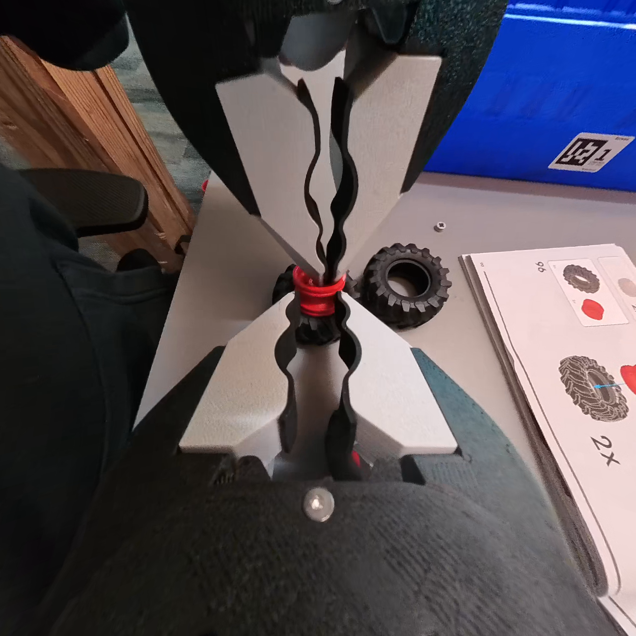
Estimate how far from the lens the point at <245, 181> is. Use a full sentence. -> The point at <245, 181> appears at a camera distance of 9.1 centimeters.
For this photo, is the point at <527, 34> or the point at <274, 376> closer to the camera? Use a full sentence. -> Between the point at <527, 34> and the point at <274, 376>, the lens is nearest to the point at <274, 376>.
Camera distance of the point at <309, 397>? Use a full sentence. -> The distance between the lens and the point at <309, 397> is 16.1 centimeters.
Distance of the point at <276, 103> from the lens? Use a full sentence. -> The range from the camera to the point at <276, 103> is 7.5 centimeters.
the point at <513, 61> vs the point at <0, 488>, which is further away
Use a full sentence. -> Of the point at <513, 61> and the point at <0, 488>, the one sitting further away is the point at <513, 61>.
